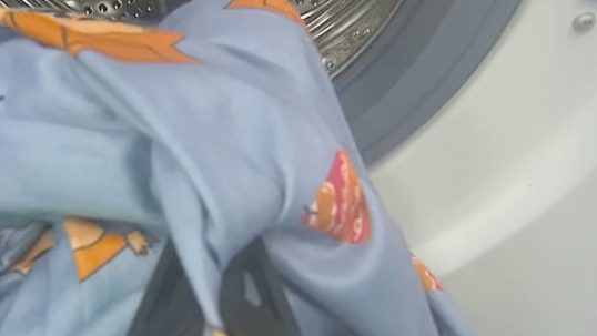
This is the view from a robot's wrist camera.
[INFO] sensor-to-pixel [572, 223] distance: 11.5 inches
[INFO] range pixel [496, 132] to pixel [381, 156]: 2.2 inches
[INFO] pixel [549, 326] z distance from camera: 13.9 inches
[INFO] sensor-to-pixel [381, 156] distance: 10.9 inches
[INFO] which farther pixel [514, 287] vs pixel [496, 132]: pixel [514, 287]
